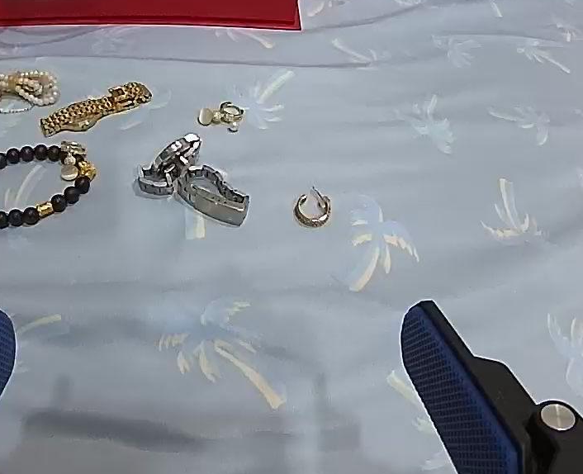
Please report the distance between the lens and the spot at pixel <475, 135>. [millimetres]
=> I'd say 309 millimetres.
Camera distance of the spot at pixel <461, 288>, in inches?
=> It's roughly 9.3 inches from the lens.
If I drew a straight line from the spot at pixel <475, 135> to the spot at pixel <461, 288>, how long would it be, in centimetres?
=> ~11.9 centimetres
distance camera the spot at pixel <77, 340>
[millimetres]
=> Looks like 195 millimetres.
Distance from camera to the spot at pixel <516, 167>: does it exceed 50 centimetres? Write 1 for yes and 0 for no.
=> 0
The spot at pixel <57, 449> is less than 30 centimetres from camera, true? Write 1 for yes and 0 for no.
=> 1
